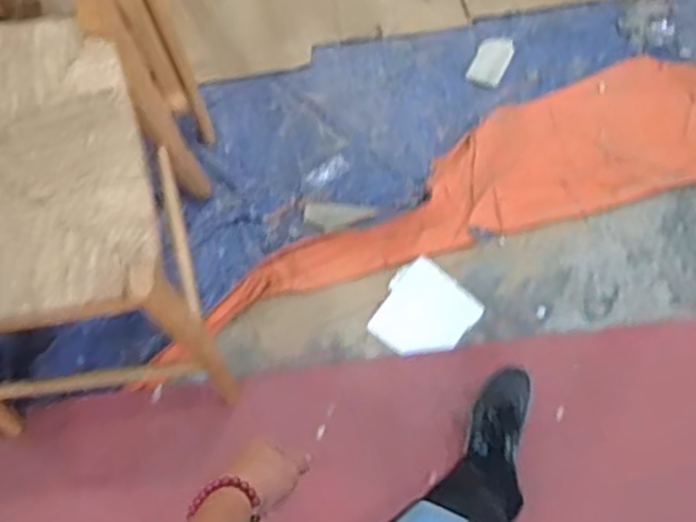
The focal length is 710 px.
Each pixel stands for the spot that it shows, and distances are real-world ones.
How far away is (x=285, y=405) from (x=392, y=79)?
2.524 feet

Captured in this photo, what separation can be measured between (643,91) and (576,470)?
83.1cm

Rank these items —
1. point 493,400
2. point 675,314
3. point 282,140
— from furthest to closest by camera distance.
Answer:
point 282,140, point 675,314, point 493,400

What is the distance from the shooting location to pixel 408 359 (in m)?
1.407

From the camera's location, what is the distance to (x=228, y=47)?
163.6cm

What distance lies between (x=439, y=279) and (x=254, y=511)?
0.924 meters

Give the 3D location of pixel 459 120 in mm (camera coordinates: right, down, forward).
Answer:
(248, -312, 1566)

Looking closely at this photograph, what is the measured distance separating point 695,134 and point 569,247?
1.284 feet

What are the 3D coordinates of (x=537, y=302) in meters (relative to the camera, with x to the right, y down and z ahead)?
(0.387, 0.085, 1.439)

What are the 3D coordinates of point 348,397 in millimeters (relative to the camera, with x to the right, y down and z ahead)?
(0, 266, 1384)

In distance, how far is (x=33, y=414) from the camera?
57.11 inches

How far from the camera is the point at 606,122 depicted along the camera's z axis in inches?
60.28

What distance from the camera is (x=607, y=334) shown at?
1334 millimetres

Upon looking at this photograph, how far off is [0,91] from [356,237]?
742mm

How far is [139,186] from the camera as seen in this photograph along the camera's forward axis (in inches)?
35.19

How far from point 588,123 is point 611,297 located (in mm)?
387

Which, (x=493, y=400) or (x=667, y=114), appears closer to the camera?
(x=493, y=400)

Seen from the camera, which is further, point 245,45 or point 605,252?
point 245,45

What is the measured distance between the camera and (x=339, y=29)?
5.423 feet

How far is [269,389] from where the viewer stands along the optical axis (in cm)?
139.5

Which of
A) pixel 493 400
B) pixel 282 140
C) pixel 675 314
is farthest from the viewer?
pixel 282 140

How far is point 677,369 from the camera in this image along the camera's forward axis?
1.320 meters

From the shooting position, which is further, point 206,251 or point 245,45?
point 245,45
